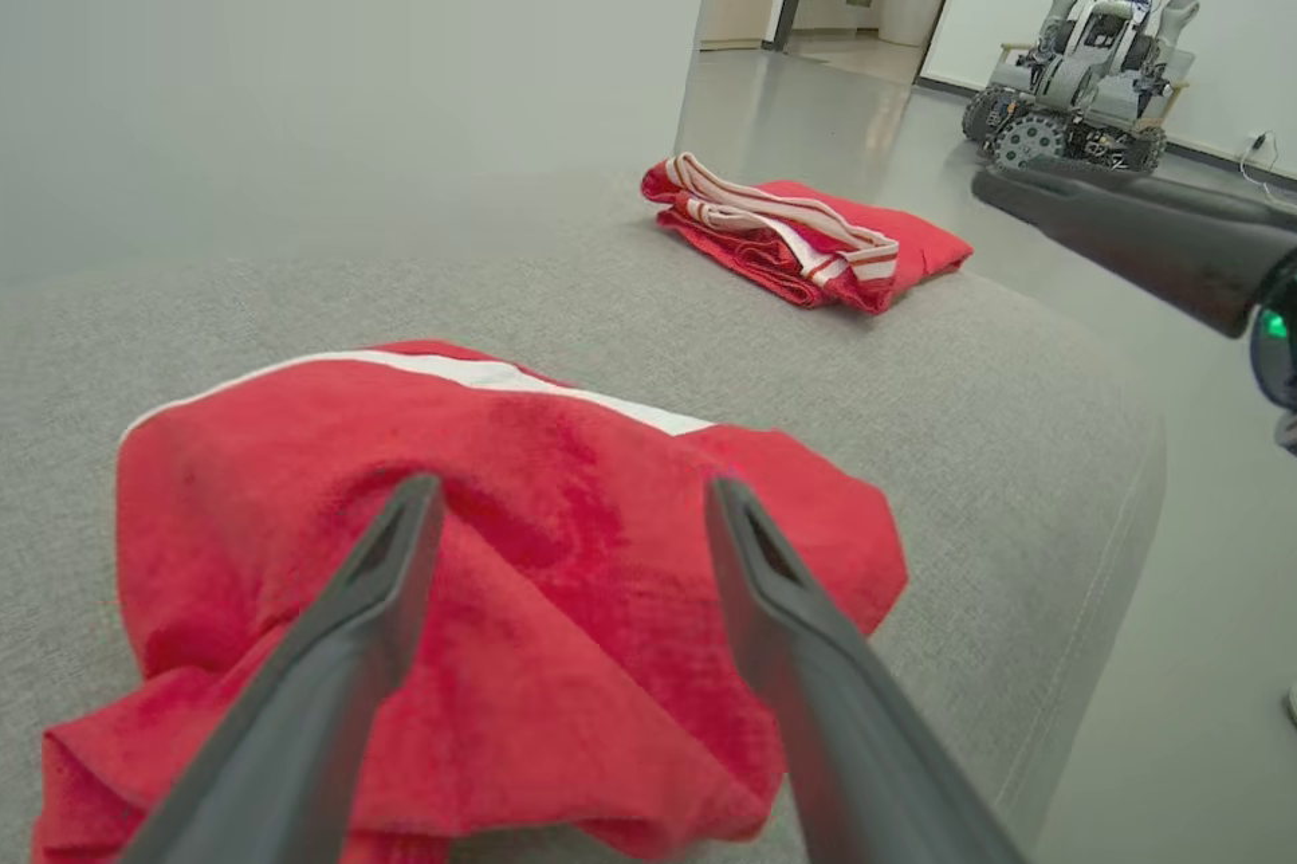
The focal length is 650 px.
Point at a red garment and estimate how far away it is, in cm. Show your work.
Location: (828, 250)
Endpoints: (784, 299), (814, 191)
Apparent size = √((814 - 784)² + (299 - 191)²) = 112 px
True size ≈ 6.8 cm
Depth = focal length × true size / apparent size = 650 × 6.8 / 112 = 39.5 cm
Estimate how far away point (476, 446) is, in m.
0.134
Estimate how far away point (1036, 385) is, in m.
0.368
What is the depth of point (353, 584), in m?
0.082
